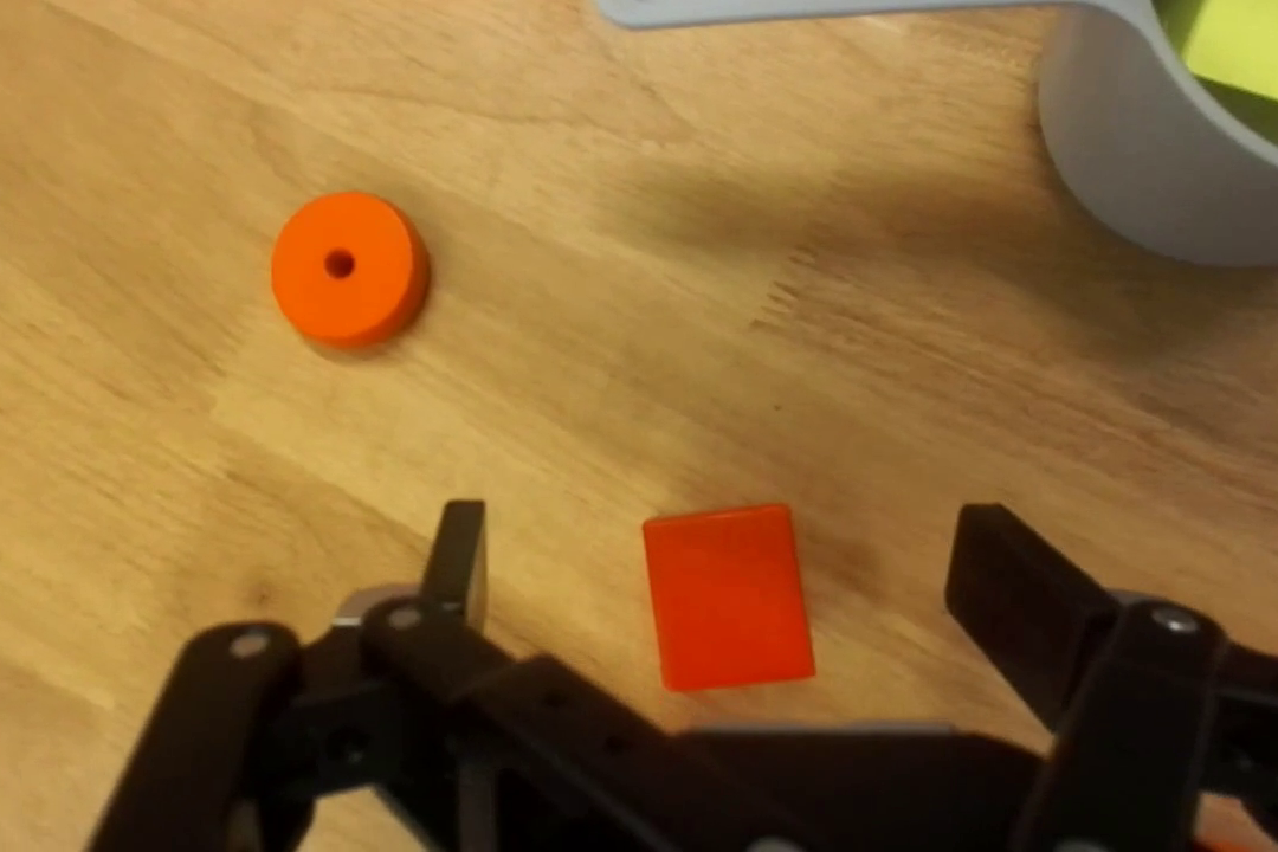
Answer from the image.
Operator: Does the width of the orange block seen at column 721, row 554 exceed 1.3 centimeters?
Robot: Yes
